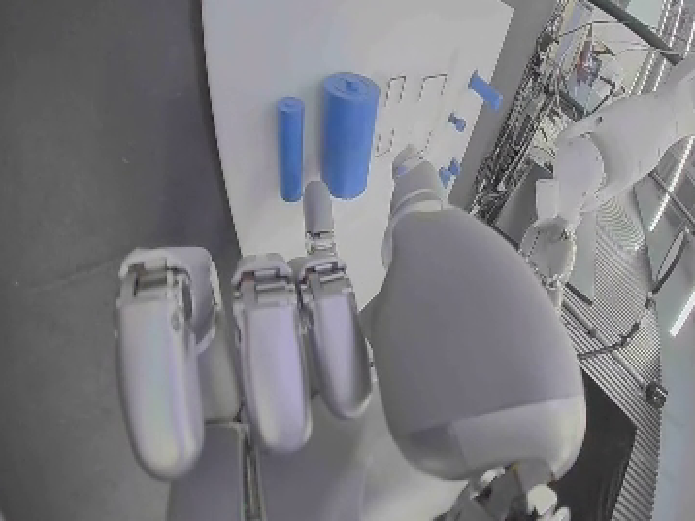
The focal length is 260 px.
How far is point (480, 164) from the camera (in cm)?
65.2
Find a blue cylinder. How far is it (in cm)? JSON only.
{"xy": [350, 100], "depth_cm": 13.1}
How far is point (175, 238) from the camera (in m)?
0.117
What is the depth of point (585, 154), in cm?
30.8
